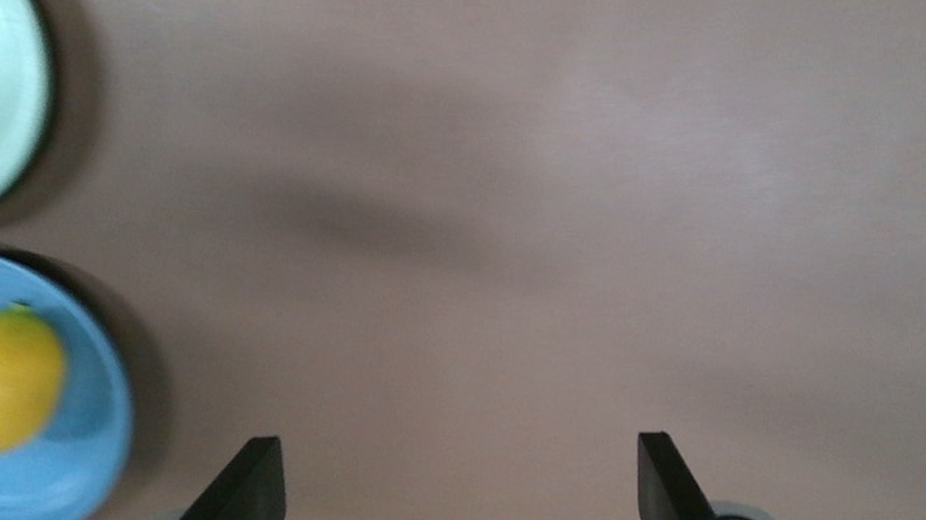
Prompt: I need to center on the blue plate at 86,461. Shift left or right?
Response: Left, judging by the image.

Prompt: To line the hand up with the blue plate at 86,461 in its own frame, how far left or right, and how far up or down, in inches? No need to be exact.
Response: Shift 10in to the left and 5in down.

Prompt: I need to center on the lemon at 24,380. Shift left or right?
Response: Left, judging by the image.

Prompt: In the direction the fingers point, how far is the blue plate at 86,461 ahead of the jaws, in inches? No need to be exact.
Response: 8in ahead.

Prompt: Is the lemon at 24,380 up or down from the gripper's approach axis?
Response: Go down.

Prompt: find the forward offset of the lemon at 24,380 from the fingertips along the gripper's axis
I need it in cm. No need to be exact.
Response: 17cm in the pointing direction.

